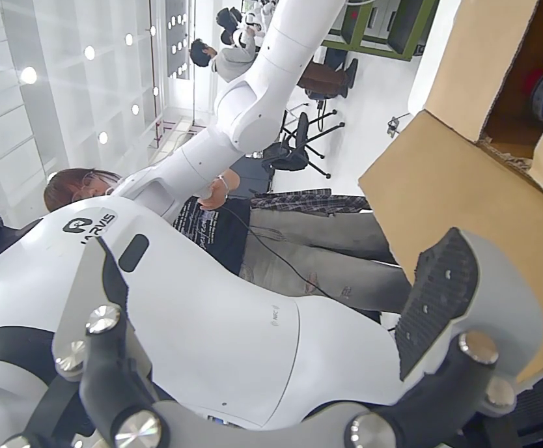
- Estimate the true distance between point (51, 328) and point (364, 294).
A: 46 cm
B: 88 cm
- B
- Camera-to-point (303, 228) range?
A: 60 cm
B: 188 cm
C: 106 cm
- C
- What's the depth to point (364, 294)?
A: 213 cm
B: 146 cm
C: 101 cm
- C
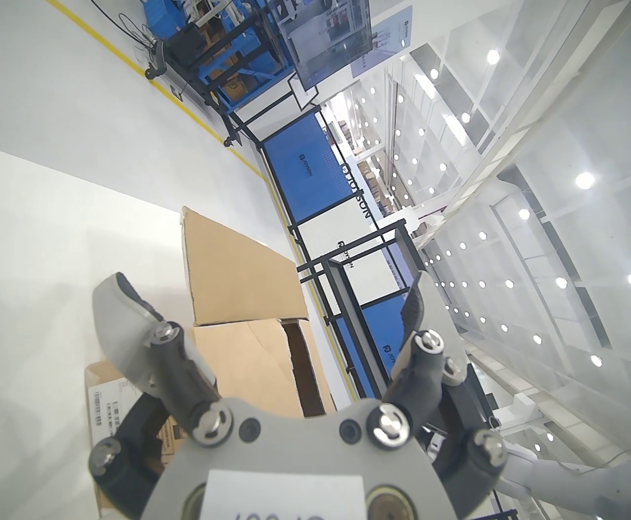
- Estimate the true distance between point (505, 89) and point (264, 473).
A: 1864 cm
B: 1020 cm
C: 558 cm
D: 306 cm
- C
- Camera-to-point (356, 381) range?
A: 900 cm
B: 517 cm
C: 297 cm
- C
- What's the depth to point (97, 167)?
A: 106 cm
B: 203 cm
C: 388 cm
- A
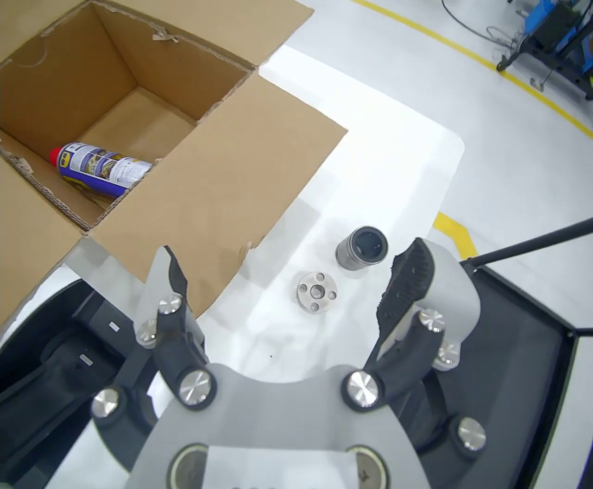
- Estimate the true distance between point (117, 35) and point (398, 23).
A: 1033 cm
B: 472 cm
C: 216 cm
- C
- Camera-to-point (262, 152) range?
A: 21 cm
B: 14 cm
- A
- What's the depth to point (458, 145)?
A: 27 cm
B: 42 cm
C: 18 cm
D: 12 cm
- B
